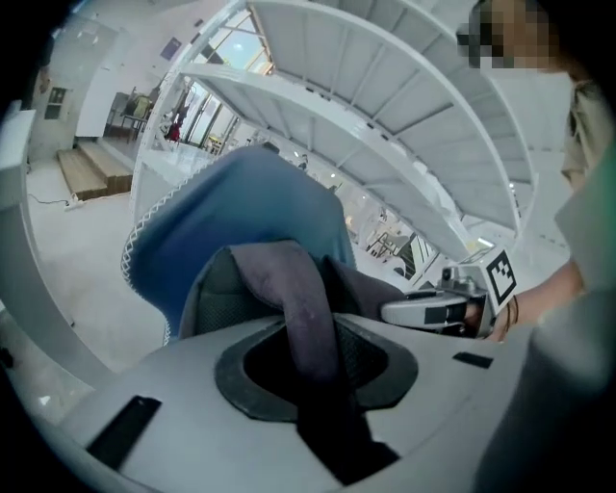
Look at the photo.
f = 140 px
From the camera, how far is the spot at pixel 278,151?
The spot at pixel 278,151 sits about 79.5 inches away.
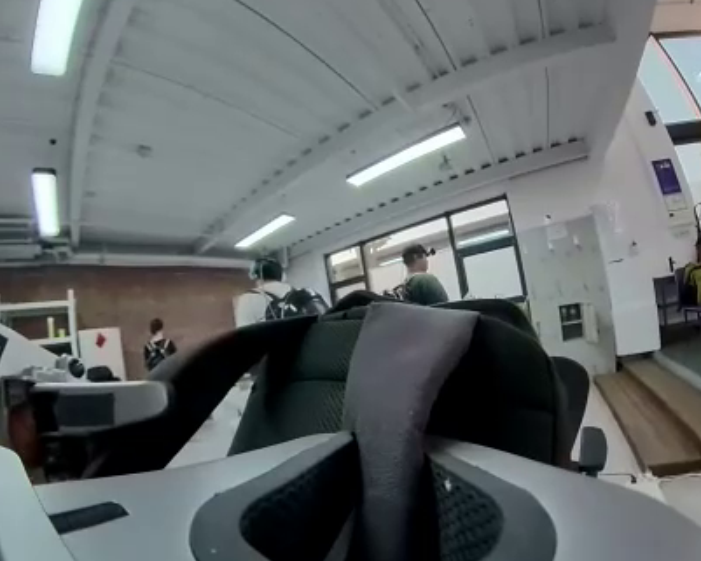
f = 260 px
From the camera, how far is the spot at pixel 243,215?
The spot at pixel 243,215 sits about 138.0 inches away.
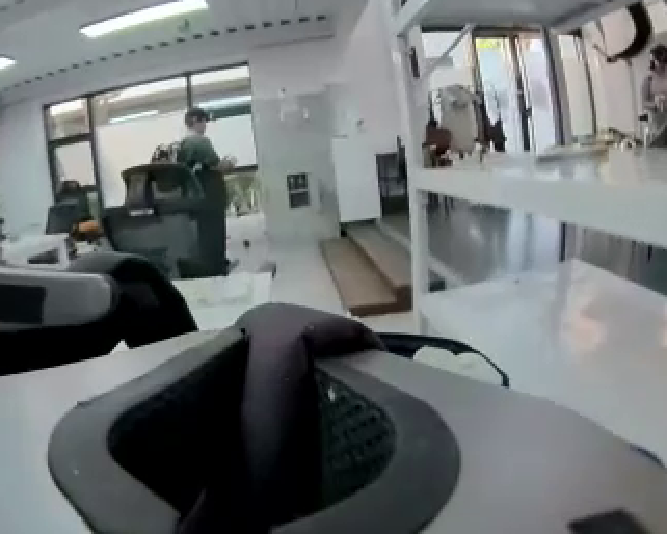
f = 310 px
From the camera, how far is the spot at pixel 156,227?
The spot at pixel 156,227 sits about 37.8 inches away.
